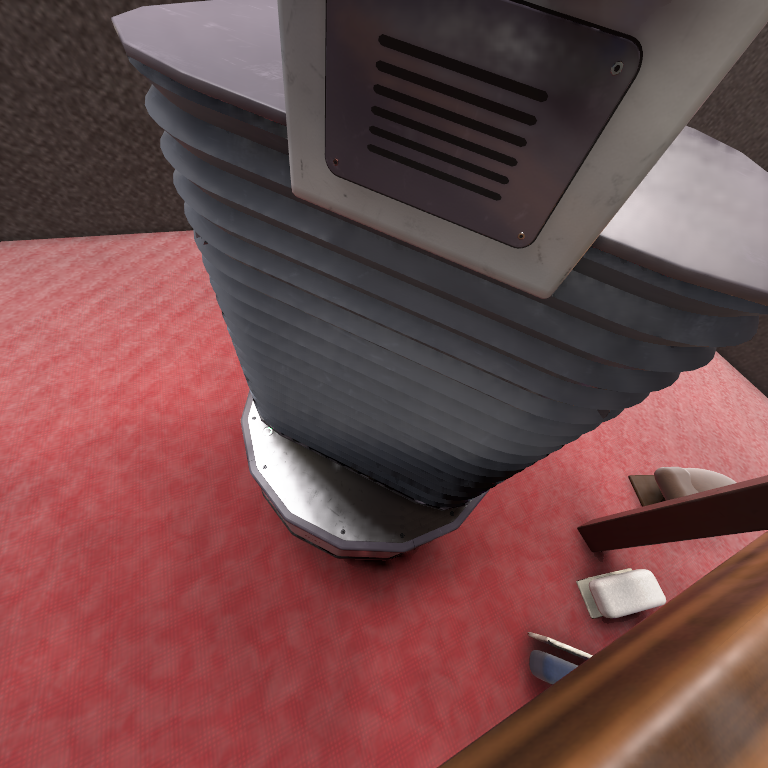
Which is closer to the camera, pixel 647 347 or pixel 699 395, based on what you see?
pixel 647 347

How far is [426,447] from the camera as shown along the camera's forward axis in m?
0.443

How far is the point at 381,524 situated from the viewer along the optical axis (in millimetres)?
594

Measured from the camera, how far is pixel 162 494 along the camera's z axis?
2.592 ft

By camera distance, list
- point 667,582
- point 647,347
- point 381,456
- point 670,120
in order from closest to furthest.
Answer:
point 670,120
point 647,347
point 381,456
point 667,582

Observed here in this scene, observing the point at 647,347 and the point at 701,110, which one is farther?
the point at 701,110

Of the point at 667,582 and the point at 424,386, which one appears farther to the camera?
the point at 667,582

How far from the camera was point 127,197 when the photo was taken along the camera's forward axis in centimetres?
117.0

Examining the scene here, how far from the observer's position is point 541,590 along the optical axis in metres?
0.813

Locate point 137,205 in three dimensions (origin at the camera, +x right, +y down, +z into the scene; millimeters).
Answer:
(-942, -682, 1201)

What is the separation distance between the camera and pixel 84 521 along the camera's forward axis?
2.408 ft

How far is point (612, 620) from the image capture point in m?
0.802

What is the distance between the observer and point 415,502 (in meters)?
0.620

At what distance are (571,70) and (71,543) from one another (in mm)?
1085

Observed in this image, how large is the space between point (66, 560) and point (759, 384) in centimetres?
247.5

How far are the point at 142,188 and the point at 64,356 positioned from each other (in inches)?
26.81

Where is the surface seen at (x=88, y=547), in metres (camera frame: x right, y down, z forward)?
(-0.667, 0.369, 0.709)

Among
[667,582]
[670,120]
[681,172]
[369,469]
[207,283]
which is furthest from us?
[207,283]

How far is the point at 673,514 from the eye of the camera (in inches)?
26.19

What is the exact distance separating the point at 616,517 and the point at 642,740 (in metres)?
0.817

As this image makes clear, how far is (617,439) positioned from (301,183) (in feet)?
4.294

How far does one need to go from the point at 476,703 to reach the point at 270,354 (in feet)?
2.768

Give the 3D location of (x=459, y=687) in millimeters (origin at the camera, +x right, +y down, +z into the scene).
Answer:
(164, 660, 684)
